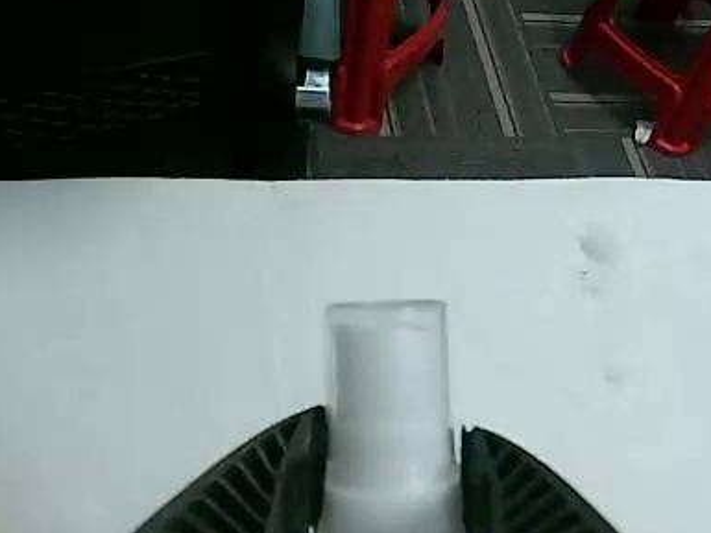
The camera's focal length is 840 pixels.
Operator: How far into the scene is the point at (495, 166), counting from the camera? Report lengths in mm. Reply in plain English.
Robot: The range from the camera to the point at (495, 166) is 1612 mm.
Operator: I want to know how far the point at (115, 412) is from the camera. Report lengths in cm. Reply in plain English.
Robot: From where the picture was taken, the point at (115, 412) is about 43 cm away.
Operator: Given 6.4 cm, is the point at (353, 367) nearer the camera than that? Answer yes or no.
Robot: no
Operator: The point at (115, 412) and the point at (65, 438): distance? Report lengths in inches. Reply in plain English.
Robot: In the real scene, the point at (115, 412) and the point at (65, 438) are separated by 1 in, point to point.
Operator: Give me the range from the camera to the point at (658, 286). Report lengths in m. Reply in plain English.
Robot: The point at (658, 286) appears at a camera distance of 0.51 m.
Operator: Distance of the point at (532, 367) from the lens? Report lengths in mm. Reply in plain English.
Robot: The camera sees the point at (532, 367) at a depth of 469 mm.
